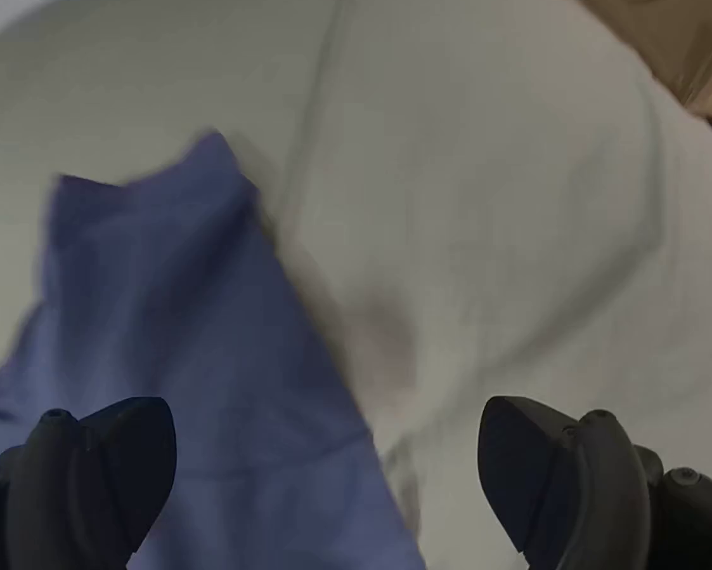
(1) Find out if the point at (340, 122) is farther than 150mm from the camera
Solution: Yes.
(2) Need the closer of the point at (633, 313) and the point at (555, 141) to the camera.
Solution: The point at (633, 313).
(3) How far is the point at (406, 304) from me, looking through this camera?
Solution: 172mm.
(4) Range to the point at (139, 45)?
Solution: 268mm.
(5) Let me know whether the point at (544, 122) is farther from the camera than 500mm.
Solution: No.
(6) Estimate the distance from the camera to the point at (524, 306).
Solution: 172mm.
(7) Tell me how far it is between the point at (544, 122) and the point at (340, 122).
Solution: 147mm.
